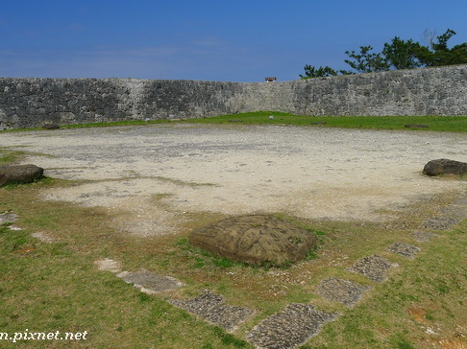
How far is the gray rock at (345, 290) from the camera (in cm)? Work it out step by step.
Opposite edges: (319, 283), (361, 297)
Physical span: about 26.2 cm
Apparent span = sqrt((361 - 319)^2 + (297 - 283)^2) = 44 px
Focal length: about 410 px
Distance = focal length * physical span / apparent span = 410 * 26.2 / 44 = 244.1 cm
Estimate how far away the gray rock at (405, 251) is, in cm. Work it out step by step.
Opposite edges: (390, 245), (417, 254)
Physical span: about 20.8 cm
Apparent span = sqrt((417 - 390)^2 + (254 - 245)^2) = 28 px
Distance = focal length * physical span / apparent span = 410 * 20.8 / 28 = 304.6 cm
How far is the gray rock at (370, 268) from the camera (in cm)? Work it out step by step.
Opposite edges: (348, 269), (397, 265)
Physical span: about 32.7 cm
Apparent span = sqrt((397 - 348)^2 + (269 - 265)^2) = 49 px
Distance = focal length * physical span / apparent span = 410 * 32.7 / 49 = 273.6 cm
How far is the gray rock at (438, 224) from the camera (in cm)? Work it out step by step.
Opposite edges: (422, 223), (457, 223)
Physical span: about 31.1 cm
Apparent span = 457 - 422 = 35 px
Distance = focal length * physical span / apparent span = 410 * 31.1 / 35 = 364.3 cm
